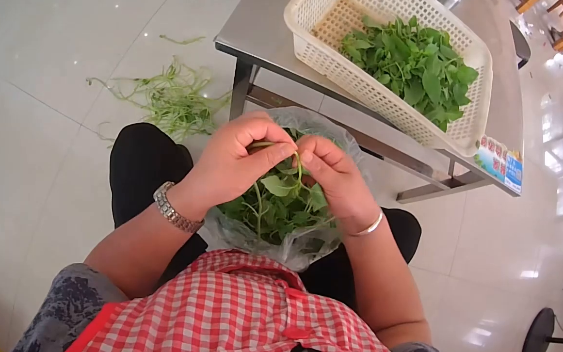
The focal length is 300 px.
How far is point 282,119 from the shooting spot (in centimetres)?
49.2

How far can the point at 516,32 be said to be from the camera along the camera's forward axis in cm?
101.8

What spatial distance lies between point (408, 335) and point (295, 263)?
1.072 feet

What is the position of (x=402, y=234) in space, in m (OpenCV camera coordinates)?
(0.249, 0.125, 0.574)

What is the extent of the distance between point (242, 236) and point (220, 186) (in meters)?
0.275

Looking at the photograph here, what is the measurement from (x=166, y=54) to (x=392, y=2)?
2.716 ft

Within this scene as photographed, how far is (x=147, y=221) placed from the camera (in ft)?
1.048

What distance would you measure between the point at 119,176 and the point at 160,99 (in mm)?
576

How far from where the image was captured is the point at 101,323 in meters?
0.174

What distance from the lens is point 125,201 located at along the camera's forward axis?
48.3 centimetres

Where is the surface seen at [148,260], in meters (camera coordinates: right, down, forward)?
(-0.150, 0.100, 0.309)

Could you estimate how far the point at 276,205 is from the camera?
59.1 cm

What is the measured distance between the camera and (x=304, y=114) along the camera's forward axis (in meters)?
0.565

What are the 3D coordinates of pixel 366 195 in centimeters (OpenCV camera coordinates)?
(10.1, 2.5, 34.6)

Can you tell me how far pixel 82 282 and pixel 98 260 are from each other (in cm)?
7.6

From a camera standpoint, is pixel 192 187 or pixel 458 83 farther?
pixel 458 83

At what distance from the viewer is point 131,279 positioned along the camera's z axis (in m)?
0.299

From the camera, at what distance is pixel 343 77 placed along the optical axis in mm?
462

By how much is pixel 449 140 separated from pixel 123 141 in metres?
0.549

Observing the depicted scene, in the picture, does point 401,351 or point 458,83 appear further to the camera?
point 458,83
